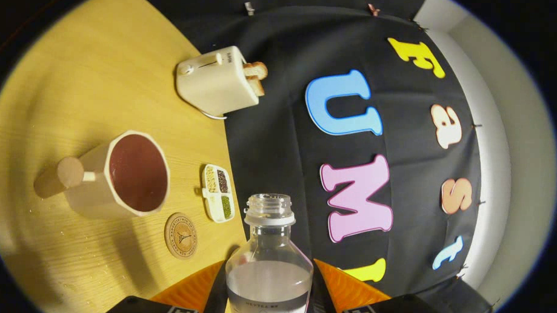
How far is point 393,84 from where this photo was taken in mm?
745

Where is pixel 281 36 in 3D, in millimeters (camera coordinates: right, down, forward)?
(19, -681, 804)

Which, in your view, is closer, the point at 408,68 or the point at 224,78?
the point at 224,78

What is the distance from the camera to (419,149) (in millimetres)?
709

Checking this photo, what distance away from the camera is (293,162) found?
2.391ft

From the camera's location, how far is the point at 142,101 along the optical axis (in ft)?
0.897

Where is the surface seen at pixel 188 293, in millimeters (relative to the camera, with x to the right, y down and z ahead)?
(-50, 85, 75)

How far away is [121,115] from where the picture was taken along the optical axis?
0.220 metres

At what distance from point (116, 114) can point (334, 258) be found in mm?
853

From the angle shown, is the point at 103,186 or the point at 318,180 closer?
the point at 103,186

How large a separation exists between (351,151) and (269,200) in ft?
2.198

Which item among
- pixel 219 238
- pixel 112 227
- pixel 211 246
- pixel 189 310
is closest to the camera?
pixel 189 310

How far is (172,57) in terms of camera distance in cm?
41.1

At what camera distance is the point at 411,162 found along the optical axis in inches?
27.74

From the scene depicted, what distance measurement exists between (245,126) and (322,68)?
442mm

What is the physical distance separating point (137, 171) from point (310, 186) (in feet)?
2.070

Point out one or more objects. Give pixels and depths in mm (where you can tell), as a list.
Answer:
- wooden table (80, 75)
- cream cup (122, 174)
- clear uncapped bottle (268, 293)
- round cork coaster (182, 235): 270 mm
- cream toaster (215, 80): 378 mm

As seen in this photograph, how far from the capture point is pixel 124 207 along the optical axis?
0.318 feet
